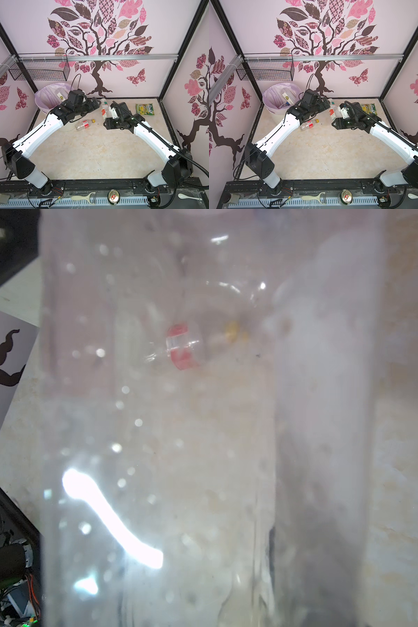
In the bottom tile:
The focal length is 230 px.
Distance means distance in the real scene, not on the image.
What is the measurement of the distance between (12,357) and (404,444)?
2.595 ft

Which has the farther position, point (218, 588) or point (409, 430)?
point (218, 588)

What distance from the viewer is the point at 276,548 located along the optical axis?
0.267ft

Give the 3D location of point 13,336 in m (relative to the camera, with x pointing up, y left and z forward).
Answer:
(0.191, 0.493, 0.555)

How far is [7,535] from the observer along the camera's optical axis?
0.446m

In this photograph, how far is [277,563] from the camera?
7.9 centimetres

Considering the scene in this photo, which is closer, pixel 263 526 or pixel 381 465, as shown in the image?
pixel 381 465

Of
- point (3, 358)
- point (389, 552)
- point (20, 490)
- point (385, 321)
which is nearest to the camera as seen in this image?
point (389, 552)

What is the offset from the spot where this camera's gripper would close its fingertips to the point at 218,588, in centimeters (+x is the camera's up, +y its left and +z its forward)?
(-15.1, -1.6, 20.2)

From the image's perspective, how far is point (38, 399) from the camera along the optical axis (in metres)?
0.498

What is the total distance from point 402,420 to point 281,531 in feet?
0.567

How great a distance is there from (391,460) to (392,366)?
0.097 m

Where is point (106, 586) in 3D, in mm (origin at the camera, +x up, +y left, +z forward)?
(-45, 30, 68)

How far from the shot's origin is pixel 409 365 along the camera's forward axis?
263 mm

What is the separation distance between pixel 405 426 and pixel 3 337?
786mm

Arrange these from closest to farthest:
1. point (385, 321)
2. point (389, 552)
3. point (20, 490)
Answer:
point (389, 552), point (385, 321), point (20, 490)

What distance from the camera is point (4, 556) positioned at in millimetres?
380

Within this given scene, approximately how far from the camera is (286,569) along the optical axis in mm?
73

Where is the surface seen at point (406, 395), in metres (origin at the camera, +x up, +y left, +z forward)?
(0.023, -0.210, 0.261)

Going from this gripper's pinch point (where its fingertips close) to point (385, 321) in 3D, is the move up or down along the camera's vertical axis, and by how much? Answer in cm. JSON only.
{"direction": "up", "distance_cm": 15.1}

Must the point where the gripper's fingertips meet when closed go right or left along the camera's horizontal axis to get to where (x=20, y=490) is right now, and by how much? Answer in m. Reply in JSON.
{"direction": "left", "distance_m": 0.391}

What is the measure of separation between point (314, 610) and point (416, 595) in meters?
0.270

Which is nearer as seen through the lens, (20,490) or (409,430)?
(409,430)

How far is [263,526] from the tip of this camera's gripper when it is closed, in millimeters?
222

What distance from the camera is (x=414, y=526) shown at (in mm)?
245

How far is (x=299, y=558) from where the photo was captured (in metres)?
0.274

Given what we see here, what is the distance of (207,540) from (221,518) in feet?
0.106
